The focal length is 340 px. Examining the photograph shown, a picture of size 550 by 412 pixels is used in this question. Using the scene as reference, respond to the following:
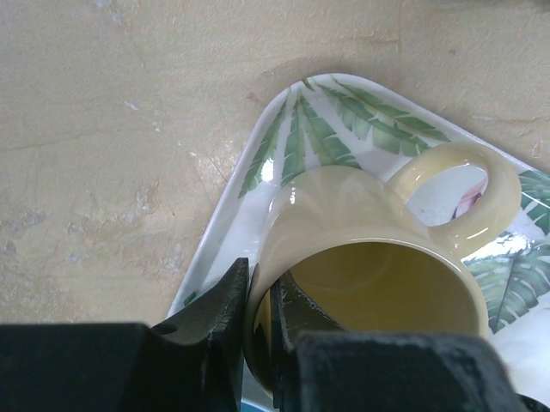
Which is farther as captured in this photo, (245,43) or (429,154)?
(245,43)

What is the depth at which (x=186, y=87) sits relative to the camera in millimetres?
187

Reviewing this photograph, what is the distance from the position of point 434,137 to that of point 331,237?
0.113m

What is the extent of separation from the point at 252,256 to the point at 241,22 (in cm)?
13.3

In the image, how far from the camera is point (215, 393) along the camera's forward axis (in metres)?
0.057

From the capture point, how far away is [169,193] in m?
0.208

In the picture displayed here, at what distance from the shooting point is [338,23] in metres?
0.171

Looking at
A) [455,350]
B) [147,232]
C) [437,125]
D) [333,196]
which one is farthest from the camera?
[147,232]

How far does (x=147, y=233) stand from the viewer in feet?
0.718

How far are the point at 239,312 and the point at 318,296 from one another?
0.368 feet

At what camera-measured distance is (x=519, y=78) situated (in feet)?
0.566

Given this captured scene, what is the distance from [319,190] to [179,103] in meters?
0.100

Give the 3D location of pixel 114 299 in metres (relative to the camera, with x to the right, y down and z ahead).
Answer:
(-0.118, 0.066, 0.239)

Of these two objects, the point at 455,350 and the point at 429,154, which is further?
the point at 429,154

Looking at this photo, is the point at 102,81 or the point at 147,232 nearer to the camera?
the point at 102,81

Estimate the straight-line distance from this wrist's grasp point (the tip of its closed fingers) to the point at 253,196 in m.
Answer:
0.062

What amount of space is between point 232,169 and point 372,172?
3.21 inches

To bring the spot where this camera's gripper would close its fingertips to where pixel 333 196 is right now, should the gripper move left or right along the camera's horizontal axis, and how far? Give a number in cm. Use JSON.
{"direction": "right", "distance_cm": 3.0}

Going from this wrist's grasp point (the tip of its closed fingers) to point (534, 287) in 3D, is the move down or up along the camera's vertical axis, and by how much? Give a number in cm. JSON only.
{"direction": "down", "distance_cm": 2.3}

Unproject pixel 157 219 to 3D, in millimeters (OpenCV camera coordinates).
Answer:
(-78, 7, 215)

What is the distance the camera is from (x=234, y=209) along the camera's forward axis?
0.202 m

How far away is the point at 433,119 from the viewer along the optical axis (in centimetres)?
16.6

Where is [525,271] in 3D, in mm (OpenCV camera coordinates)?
(149, 38, 200)

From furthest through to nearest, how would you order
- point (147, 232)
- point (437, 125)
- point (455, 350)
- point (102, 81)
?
1. point (147, 232)
2. point (102, 81)
3. point (437, 125)
4. point (455, 350)

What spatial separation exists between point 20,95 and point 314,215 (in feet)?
0.638

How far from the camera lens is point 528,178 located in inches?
6.88

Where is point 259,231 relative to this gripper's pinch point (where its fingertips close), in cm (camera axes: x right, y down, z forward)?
(-0.4, -1.1, 5.9)
